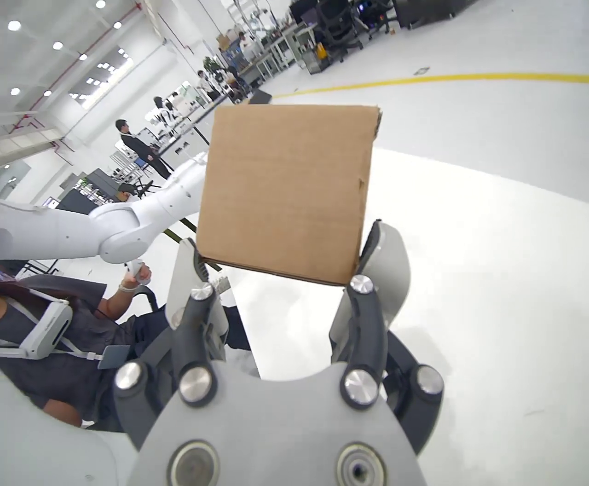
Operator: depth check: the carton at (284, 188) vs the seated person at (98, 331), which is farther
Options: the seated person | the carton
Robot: the seated person
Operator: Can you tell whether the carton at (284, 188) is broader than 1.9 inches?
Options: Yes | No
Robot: Yes
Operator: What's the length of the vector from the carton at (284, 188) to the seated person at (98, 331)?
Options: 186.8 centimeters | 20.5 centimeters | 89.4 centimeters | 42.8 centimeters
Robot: 89.4 centimeters
